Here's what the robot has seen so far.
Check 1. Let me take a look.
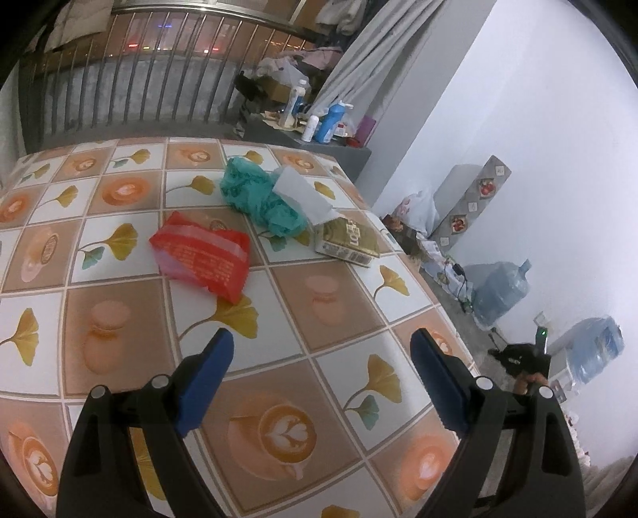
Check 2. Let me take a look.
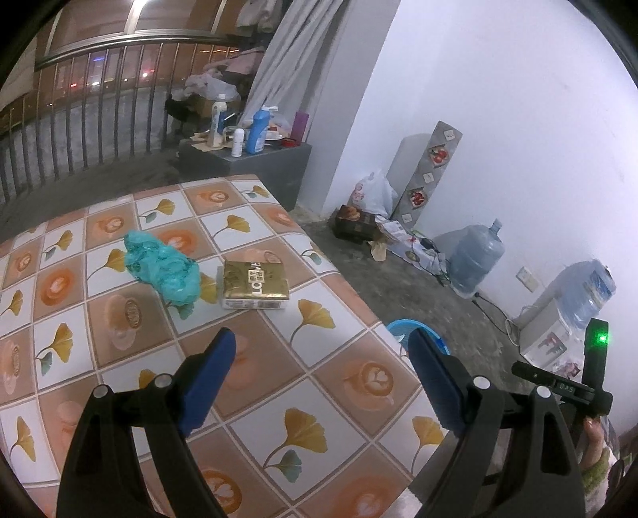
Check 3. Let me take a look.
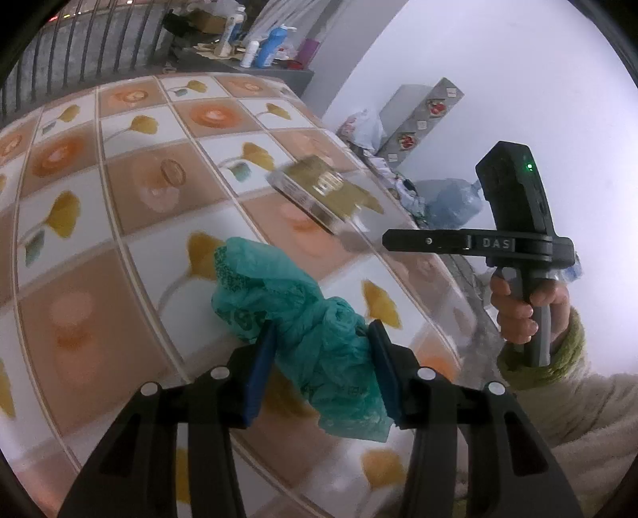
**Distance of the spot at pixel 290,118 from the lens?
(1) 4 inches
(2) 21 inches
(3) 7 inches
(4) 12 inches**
4

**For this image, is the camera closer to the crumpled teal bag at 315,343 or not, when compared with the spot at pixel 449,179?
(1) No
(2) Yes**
2

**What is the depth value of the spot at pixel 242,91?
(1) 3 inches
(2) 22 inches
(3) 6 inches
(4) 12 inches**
4

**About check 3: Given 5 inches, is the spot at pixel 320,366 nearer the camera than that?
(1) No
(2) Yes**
2

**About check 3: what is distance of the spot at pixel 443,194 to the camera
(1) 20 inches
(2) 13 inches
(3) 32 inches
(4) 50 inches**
4

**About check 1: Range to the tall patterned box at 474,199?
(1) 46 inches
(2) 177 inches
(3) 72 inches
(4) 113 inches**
1

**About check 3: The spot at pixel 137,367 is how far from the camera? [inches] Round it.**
4 inches

